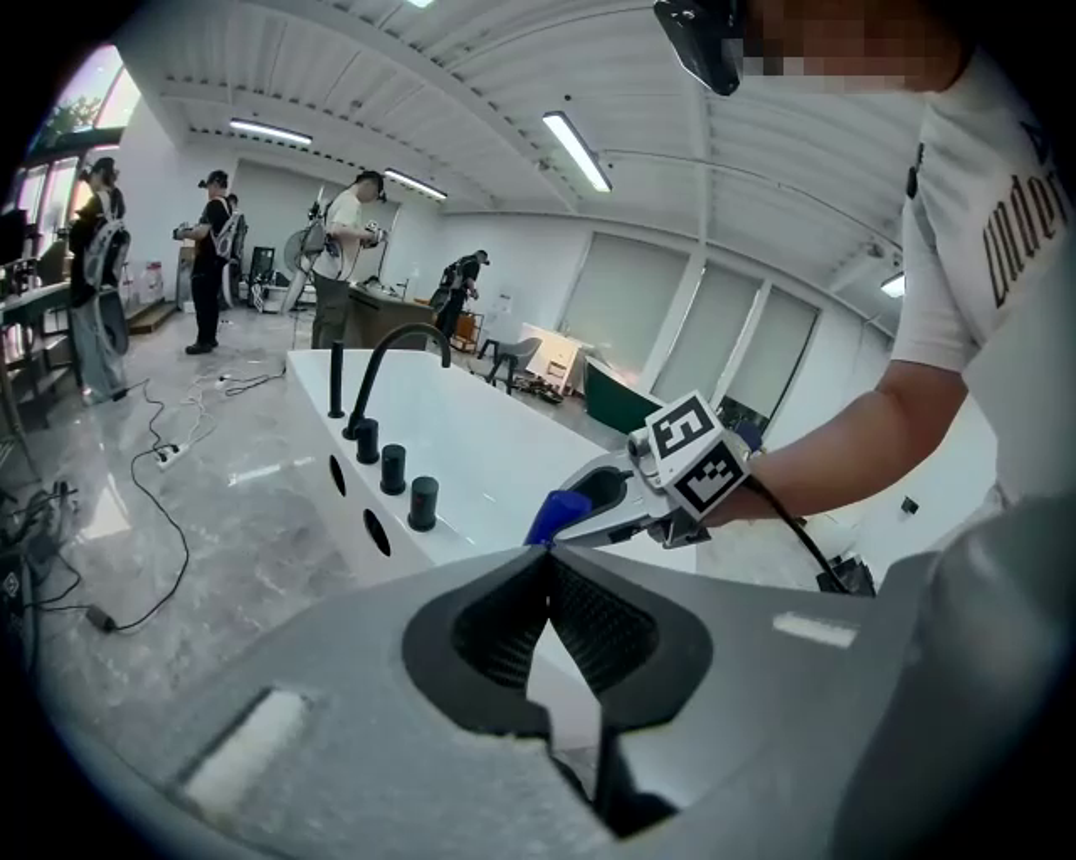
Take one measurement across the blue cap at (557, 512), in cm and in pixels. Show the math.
Actual span: about 7.5 cm
Opposite edges: (527, 534), (583, 494)
Span in the image = sqrt((583 - 527)^2 + (534 - 494)^2) = 69 px
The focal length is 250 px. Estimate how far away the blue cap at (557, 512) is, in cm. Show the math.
Distance = focal length * actual span / span in the image = 250 * 7.5 / 69 = 27.2 cm
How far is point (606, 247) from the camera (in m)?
3.419
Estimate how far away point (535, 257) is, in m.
3.926
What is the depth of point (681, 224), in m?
2.576
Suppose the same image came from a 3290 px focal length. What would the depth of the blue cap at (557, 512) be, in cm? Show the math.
Distance = focal length * actual span / span in the image = 3290 * 7.5 / 69 = 357.6 cm
